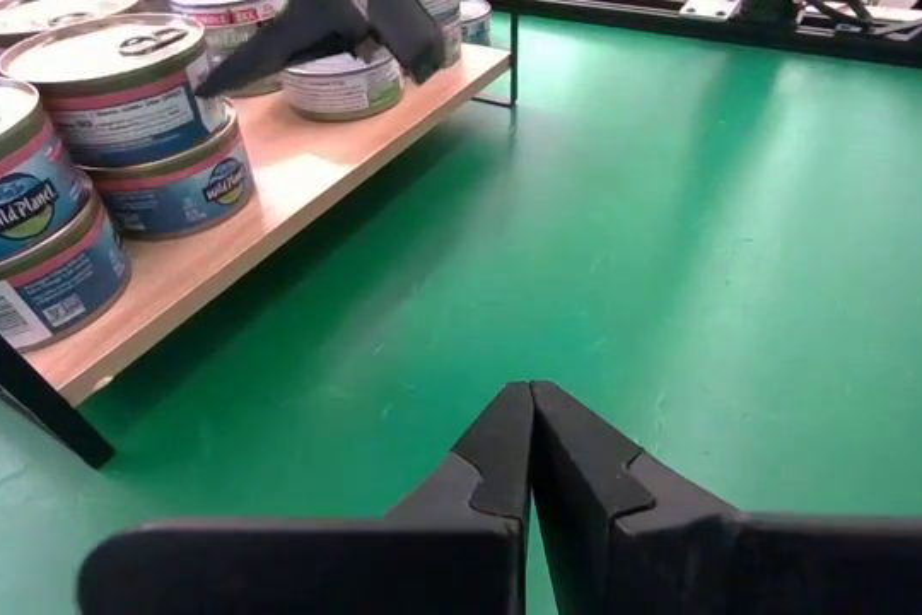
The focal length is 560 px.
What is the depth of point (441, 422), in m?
0.249
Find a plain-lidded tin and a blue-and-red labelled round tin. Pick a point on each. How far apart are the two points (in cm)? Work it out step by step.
Plain-lidded tin: at (11, 187), depth ≈ 19.7 cm
Blue-and-red labelled round tin: at (41, 292), depth ≈ 21.8 cm
Gap across the image ≈ 3.8 cm
Depth gap = 21.8 - 19.7 = 2.1 cm
Straight-line distance = sqrt(gap across the image^2 + depth gap^2) = sqrt(3.8^2 + 2.1^2) = 4.3 cm
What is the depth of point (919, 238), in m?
0.327
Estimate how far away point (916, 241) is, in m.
0.325
